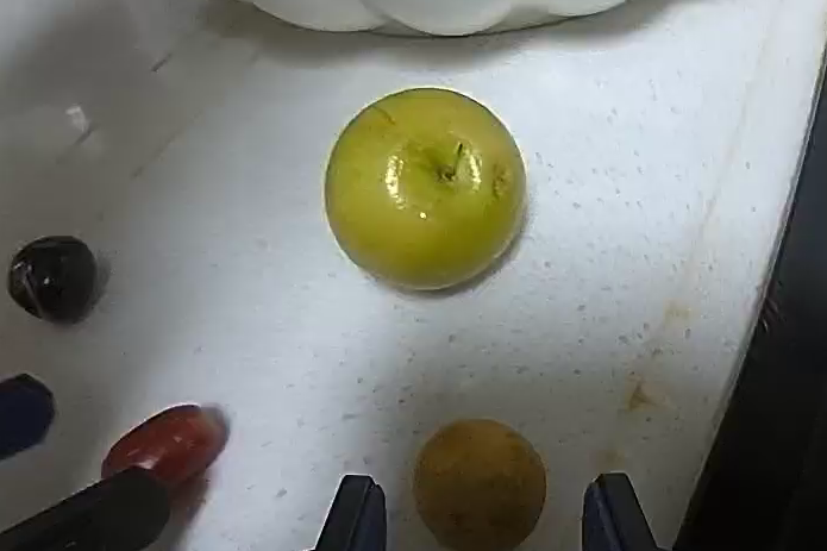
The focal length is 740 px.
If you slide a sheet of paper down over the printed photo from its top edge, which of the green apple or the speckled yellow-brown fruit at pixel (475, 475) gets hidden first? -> The green apple
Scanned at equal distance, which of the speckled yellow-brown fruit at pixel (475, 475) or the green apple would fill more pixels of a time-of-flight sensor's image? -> The green apple
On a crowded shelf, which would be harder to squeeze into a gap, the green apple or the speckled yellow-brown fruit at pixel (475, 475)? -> The green apple
